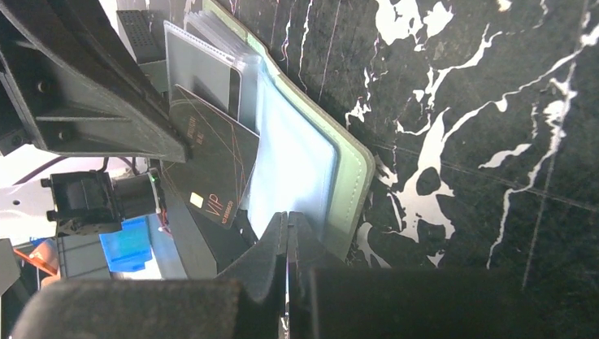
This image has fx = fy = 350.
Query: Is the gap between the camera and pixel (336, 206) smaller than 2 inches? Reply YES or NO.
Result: NO.
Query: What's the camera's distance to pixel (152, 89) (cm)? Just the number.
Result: 19
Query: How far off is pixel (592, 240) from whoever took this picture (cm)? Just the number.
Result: 7
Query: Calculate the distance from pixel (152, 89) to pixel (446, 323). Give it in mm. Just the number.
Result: 193
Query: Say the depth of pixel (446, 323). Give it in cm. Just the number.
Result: 3
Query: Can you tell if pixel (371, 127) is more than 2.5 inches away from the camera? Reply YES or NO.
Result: YES.
